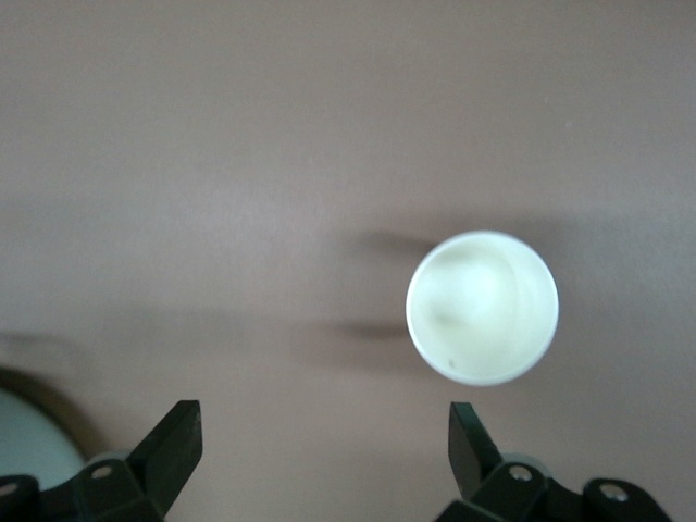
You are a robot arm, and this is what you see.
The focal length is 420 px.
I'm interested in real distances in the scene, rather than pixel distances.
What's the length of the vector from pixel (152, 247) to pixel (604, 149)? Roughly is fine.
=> 324 mm.
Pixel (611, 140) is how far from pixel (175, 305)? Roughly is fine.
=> 327 mm.
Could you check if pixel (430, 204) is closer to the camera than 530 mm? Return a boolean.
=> True
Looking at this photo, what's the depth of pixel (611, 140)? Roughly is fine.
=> 282 mm.
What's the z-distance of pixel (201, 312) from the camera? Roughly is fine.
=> 309 mm.
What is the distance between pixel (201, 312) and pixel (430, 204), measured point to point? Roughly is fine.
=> 182 mm.
